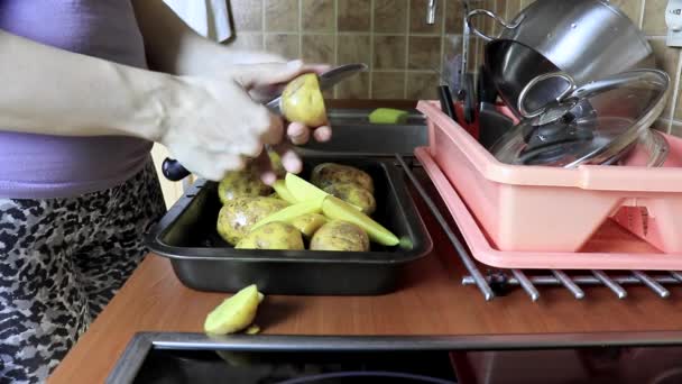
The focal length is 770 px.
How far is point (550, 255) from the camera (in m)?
0.742
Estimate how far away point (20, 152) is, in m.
0.781
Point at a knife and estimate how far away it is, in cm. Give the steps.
Position in the image: (274, 106)
Endpoints: (164, 175), (361, 63)
Size in the image = √((361 − 164)² + (175 − 63)²) = 227 px
Physical size ≈ 27.2 cm
Distance = focal length × physical size ÷ size in the image = 770 × 27.2 ÷ 227 = 92.3 cm
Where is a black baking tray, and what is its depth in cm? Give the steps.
Position in the image: (292, 266)
Endpoints: (153, 250), (429, 237)
Size in the image = √((429 − 153)² + (250 − 237)²) = 276 px
Physical size ≈ 26.4 cm
Distance = focal length × physical size ÷ size in the image = 770 × 26.4 ÷ 276 = 73.7 cm
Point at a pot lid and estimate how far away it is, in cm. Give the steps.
Position in the image: (587, 121)
Endpoints: (495, 155), (667, 88)
Size in the image = √((667 − 495)² + (155 − 88)²) = 185 px
Physical size ≈ 20.2 cm
Distance = focal length × physical size ÷ size in the image = 770 × 20.2 ÷ 185 = 84.1 cm
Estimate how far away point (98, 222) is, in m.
0.890
